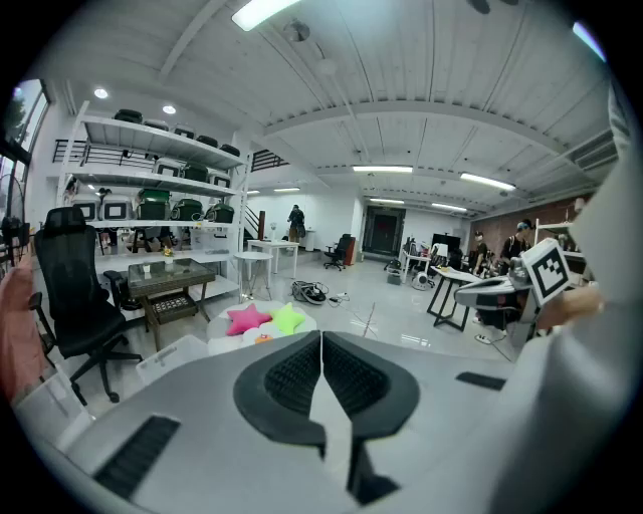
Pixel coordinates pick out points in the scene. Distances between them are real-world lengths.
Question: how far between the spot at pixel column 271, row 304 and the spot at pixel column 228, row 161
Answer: approx. 1.90 m

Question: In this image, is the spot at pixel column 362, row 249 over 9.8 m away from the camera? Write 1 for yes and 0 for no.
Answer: 0

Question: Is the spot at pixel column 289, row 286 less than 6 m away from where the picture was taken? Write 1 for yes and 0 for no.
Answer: 1

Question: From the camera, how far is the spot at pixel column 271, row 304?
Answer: approx. 1.55 m

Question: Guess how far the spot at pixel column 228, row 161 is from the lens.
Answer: approx. 1.62 m

